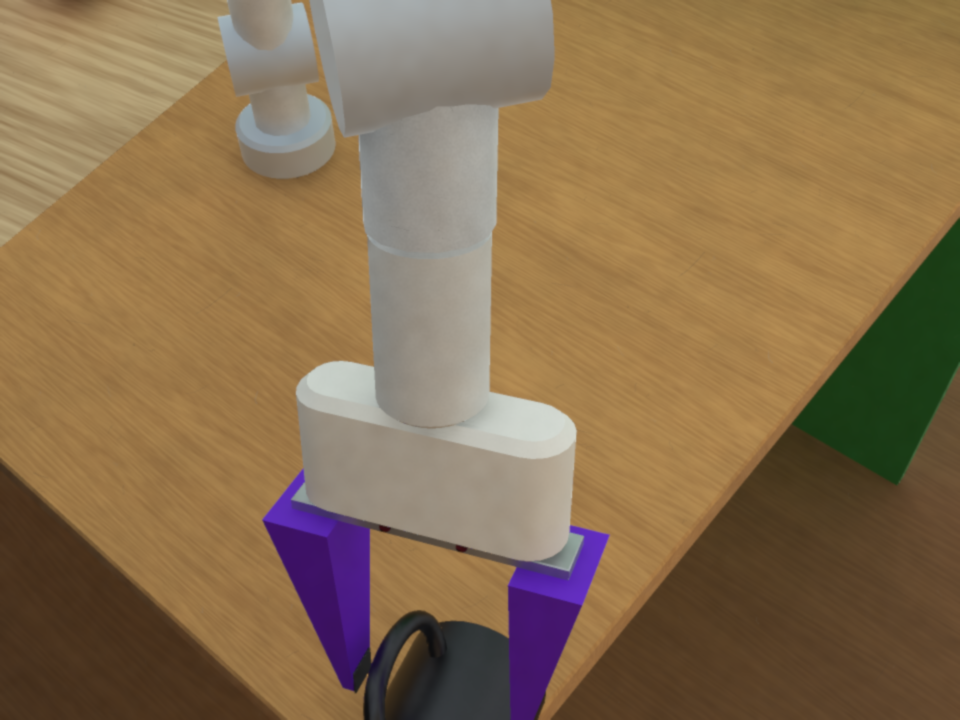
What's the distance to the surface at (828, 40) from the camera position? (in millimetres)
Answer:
I'd say 1014 mm.
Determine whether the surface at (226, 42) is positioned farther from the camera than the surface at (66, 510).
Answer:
yes
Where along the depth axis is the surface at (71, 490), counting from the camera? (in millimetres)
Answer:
Somewhere near 722 mm.
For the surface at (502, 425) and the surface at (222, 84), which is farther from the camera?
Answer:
I'd go with the surface at (222, 84).
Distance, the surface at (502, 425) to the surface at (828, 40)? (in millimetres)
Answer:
Looks like 752 mm.
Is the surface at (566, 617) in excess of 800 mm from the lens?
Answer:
no
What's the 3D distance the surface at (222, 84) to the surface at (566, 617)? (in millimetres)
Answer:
They're about 714 mm apart.
